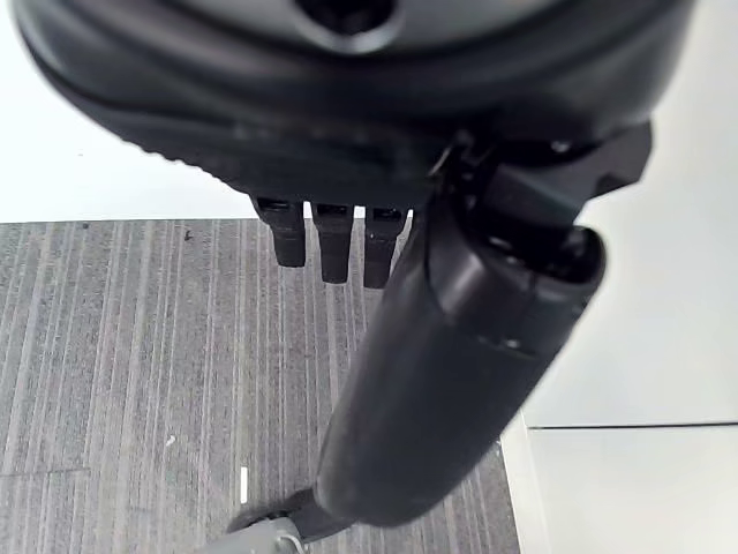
1. Relative to the camera, is the spot at pixel (456, 70) nearer than the spot at pixel (691, 193)? Return a boolean.
True
2. Checking: how far is the spot at pixel (498, 306) from my camera right now?
5.1 cm.
3. The spot at pixel (78, 207) or the spot at pixel (394, 336): which one is nearer the camera?
The spot at pixel (394, 336).
4. Estimate the extra distance from the camera to the spot at pixel (165, 165) compared with the spot at pixel (546, 32).
54.3 cm.
